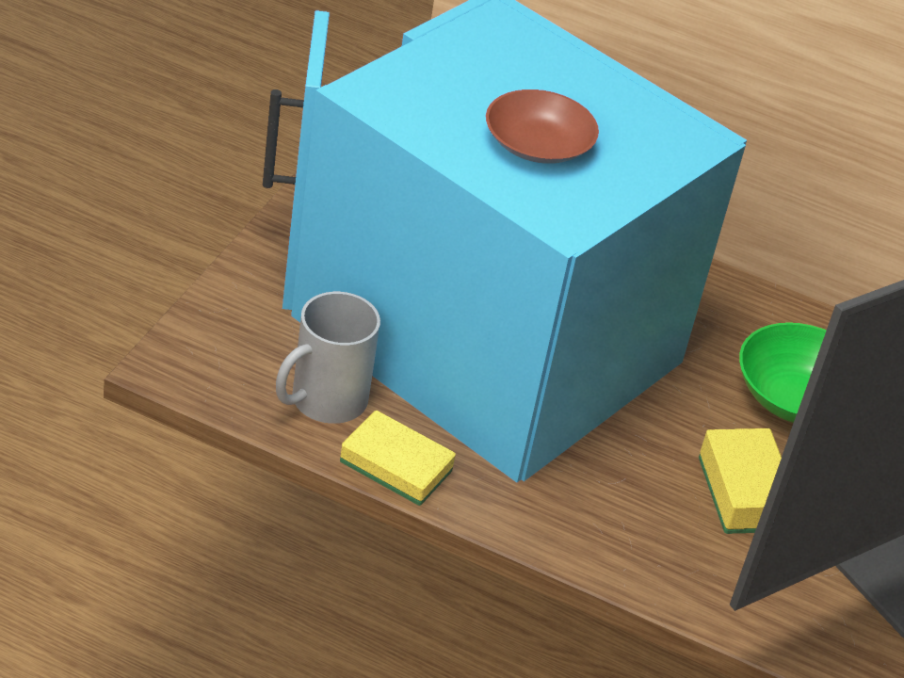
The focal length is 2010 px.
[request] Could you estimate how far the bowl at pixel (541, 125) is from the camera?
[reply] Approximately 1.89 meters.
[request] camera to point (704, 669) distance pls
[reply] Depth: 2.62 meters.
[request] How far is the sponge at pixel (397, 458) from me, looking through this camera?
[reply] Approximately 1.92 meters.
[request] How far off is point (303, 589) from point (171, 450)?
[reply] approx 0.30 meters
[request] Work out how far the mug at pixel (329, 364) is from the camera's viewpoint.
[reply] Roughly 1.93 meters.
[request] Camera-to-point (245, 235) range?
[reply] Somewhere near 2.17 meters.
